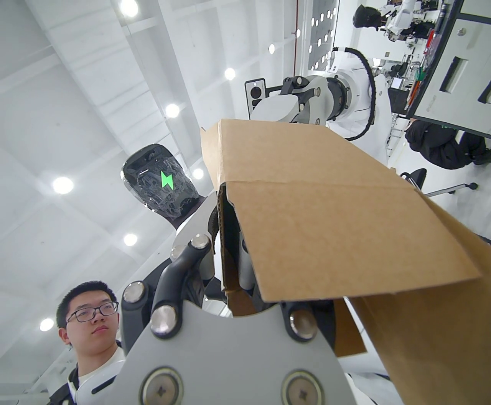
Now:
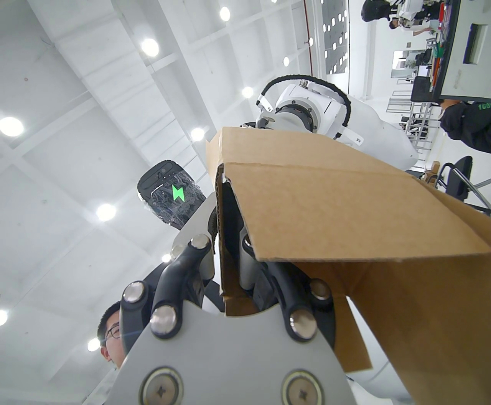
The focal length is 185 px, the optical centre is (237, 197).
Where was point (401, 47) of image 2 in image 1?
[380, 55]
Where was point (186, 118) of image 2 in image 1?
[161, 91]
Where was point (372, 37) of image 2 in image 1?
[355, 40]
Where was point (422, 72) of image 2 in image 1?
[395, 84]
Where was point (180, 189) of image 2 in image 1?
[169, 176]
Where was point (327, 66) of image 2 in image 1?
[310, 62]
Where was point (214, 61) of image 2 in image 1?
[198, 34]
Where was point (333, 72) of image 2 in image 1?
[315, 68]
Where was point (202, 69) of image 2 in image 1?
[184, 40]
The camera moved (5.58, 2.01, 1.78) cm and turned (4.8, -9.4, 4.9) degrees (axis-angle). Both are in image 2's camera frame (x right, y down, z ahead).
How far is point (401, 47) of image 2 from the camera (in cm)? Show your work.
Match in image 1: (380, 55)
Lens distortion: too large to triangulate
Estimated depth ~ 385.9 cm
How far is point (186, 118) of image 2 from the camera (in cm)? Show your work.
Match in image 1: (161, 91)
Lens distortion: small
Without the rotation = (161, 91) rotated by (-4.8, 9.4, -4.9) degrees = (190, 120)
Disparity in x = 190 - 186 = 4 px, too small to triangulate
Estimated depth ~ 400.7 cm
